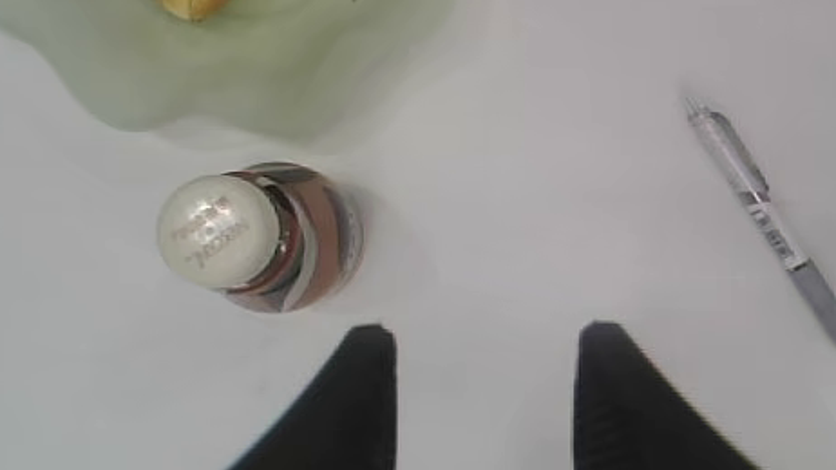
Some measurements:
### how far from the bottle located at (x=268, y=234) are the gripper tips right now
0.147 m

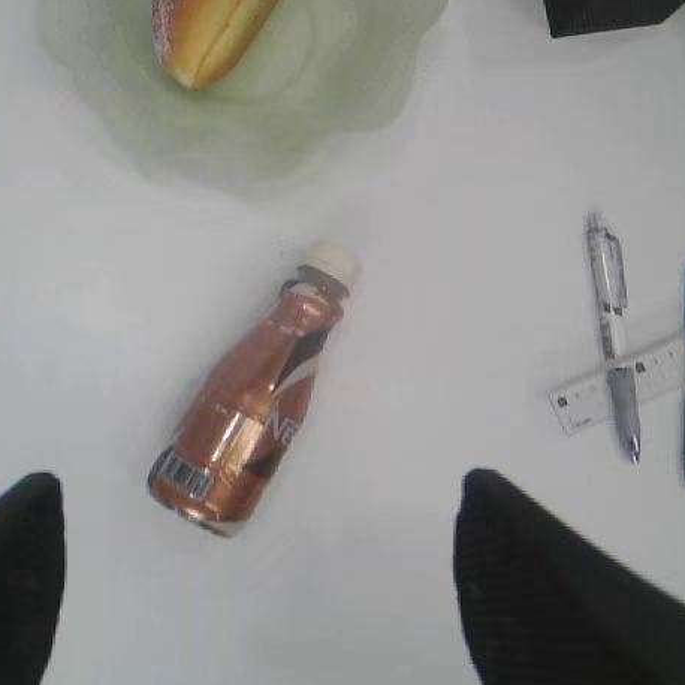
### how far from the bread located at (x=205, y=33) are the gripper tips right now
0.327 m

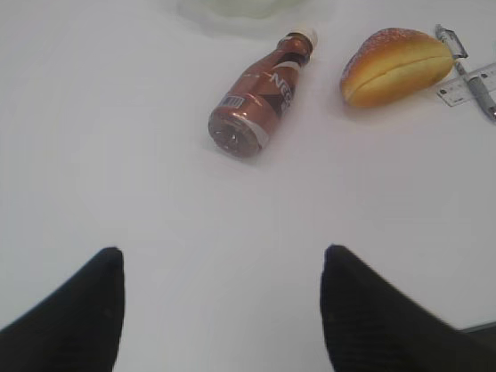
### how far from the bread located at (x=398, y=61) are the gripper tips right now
0.355 m

